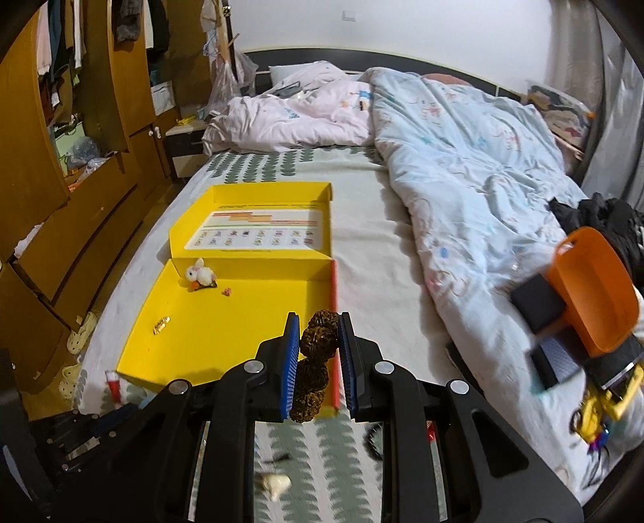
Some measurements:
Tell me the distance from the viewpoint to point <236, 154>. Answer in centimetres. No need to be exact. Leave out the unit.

90

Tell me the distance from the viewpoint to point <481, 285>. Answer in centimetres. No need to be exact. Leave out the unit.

36

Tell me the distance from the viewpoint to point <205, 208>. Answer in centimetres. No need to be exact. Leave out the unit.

59

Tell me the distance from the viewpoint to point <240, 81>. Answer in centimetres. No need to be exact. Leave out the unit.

112

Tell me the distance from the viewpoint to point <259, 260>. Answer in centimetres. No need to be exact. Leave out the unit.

44

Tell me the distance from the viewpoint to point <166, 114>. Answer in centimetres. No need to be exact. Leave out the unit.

133

